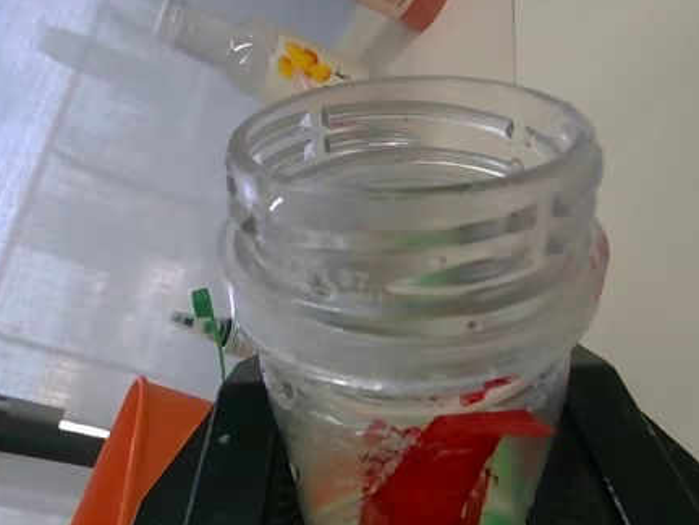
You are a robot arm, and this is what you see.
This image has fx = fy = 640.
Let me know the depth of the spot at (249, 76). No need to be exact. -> Around 21 in.
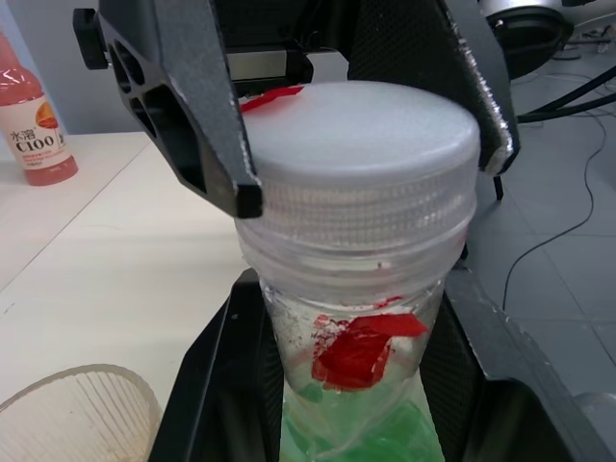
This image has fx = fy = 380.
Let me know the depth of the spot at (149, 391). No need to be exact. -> Around 6 in.
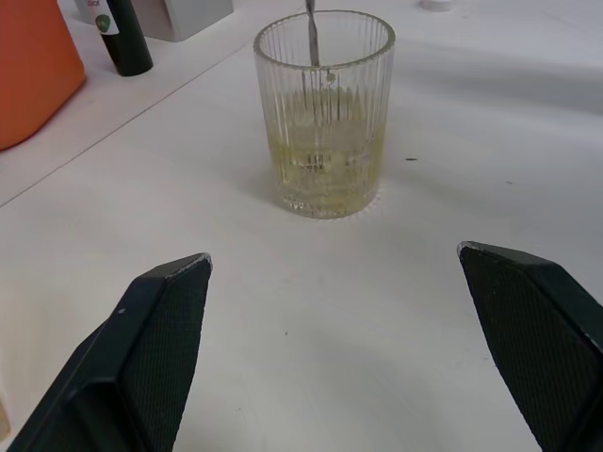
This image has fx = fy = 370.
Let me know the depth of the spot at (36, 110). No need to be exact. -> Around 12 in.
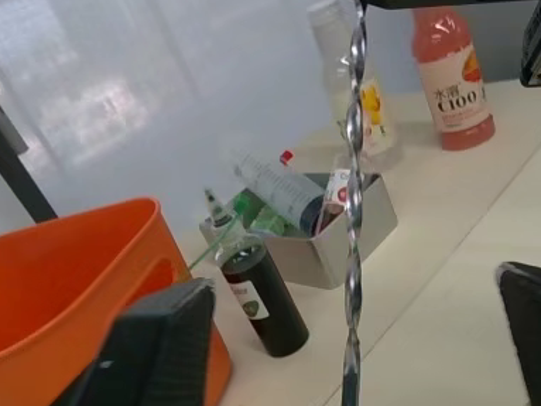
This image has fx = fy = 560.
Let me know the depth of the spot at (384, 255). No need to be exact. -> Around 20 in.
